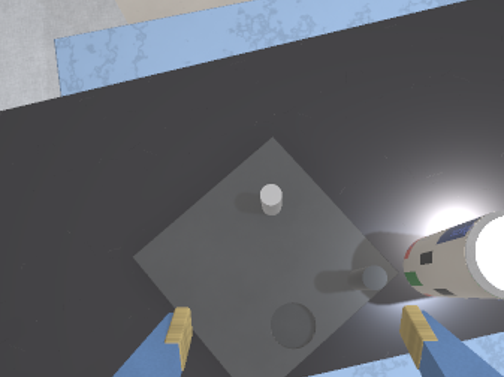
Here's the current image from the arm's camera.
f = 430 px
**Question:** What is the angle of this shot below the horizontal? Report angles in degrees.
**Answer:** 76 degrees

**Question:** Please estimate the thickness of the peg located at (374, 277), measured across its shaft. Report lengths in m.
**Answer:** 0.02 metres

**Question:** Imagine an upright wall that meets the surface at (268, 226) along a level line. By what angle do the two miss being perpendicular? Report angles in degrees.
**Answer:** 0 degrees

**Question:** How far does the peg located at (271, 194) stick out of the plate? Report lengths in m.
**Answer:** 0.05 metres

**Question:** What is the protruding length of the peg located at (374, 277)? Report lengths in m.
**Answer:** 0.07 metres

